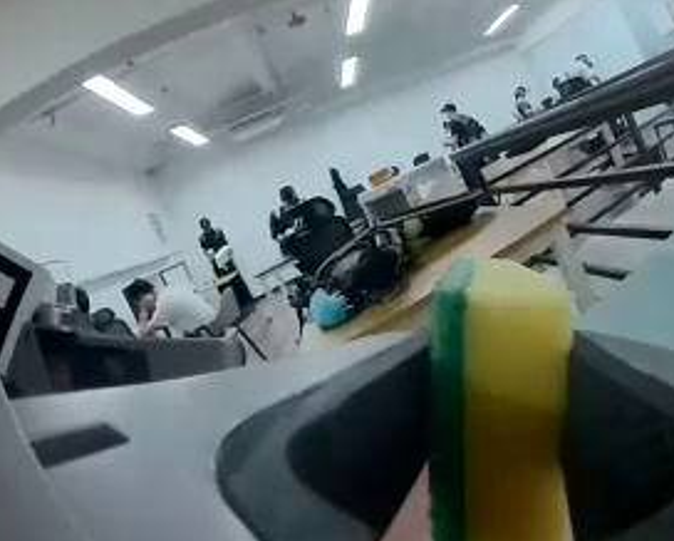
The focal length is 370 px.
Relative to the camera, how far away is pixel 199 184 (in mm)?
6378

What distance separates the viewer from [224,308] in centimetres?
376.5

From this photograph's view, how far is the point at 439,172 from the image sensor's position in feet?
5.436

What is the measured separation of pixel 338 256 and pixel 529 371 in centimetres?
126.6

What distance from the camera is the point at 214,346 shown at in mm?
267

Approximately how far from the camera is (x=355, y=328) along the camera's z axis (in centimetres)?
98.8

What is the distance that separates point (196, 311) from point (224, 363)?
11.735 feet

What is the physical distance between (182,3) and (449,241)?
1733 mm

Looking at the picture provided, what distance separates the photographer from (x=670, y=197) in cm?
185.4

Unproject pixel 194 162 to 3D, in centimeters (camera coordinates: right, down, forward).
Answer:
(-238.3, -161.2, 630.8)

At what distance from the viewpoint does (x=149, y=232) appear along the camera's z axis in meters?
6.444

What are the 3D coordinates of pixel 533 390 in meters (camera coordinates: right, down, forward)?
(0.044, 0.031, 0.084)

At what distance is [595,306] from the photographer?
0.449 m
